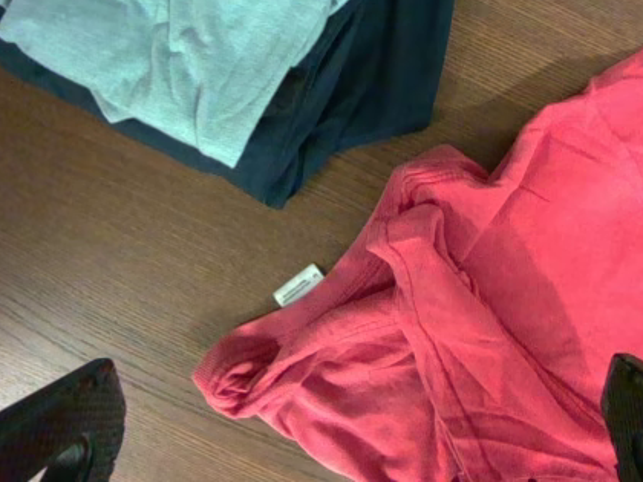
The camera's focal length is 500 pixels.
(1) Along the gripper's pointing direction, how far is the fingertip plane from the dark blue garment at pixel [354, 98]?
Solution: Roughly 8.4 inches.
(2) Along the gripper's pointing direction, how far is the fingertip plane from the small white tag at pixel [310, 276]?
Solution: Roughly 7.6 inches.
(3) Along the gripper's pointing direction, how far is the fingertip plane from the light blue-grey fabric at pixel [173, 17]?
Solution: Roughly 7.2 inches.
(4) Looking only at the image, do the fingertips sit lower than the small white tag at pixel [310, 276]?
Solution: Yes.
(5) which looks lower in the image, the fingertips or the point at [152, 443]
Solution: In the image, the point at [152, 443] appears lower than the fingertips.
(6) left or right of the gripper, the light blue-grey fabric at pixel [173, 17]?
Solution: Left.
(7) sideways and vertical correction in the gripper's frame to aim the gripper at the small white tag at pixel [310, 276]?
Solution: Go 1.5 inches left and 4.1 inches down.
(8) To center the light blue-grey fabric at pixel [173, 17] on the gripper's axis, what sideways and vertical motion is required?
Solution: It's 3.7 inches left and 2.0 inches up.
